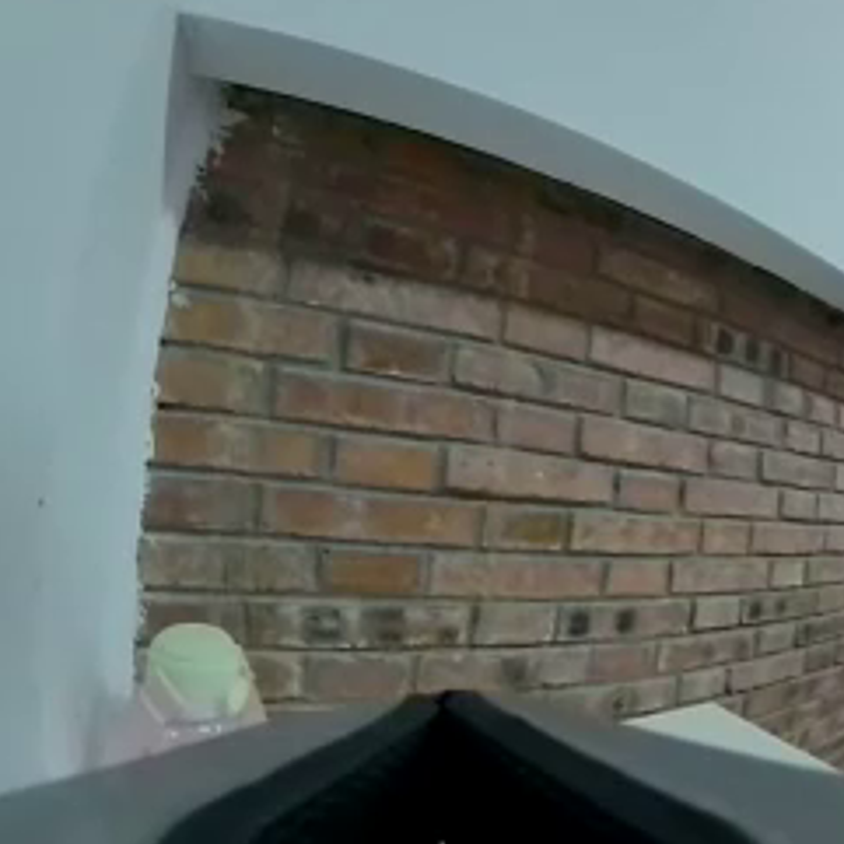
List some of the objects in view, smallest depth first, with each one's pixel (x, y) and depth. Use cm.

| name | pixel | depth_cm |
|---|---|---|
| pale green round object | [194, 670] | 33.5 |
| white folding table | [712, 726] | 66.4 |

